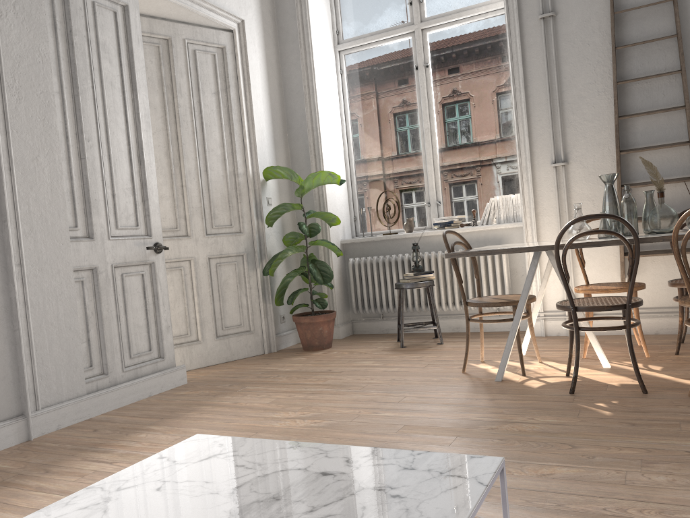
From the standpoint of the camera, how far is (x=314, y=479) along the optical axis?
1253 mm

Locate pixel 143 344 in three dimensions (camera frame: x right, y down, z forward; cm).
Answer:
(-137, 55, 405)

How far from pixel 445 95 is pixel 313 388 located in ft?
10.5

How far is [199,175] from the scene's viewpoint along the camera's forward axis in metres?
4.90

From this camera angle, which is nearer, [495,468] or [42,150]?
[495,468]

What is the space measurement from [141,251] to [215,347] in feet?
3.96

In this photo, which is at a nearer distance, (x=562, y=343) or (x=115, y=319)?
(x=115, y=319)

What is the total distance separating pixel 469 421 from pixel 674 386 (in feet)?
3.75

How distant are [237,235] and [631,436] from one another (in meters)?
3.53

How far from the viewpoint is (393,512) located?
107cm

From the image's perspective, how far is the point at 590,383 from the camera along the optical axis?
10.8 ft

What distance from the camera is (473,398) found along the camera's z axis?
10.5 feet

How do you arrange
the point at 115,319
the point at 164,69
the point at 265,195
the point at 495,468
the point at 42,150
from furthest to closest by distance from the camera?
the point at 265,195, the point at 164,69, the point at 115,319, the point at 42,150, the point at 495,468

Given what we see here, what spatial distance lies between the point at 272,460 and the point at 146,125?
3367mm

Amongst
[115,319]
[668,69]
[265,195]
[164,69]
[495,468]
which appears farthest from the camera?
[265,195]

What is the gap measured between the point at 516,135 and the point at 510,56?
2.08ft

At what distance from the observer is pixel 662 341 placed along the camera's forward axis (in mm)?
4201

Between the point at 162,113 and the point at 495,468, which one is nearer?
the point at 495,468

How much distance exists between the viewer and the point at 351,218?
19.9 ft

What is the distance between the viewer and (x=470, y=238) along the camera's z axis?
535 cm

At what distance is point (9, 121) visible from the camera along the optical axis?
10.7 feet

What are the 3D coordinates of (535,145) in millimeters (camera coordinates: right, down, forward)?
(1525, -951, 4787)

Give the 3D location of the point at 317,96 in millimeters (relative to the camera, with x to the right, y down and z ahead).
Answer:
(-258, -1582, 5652)
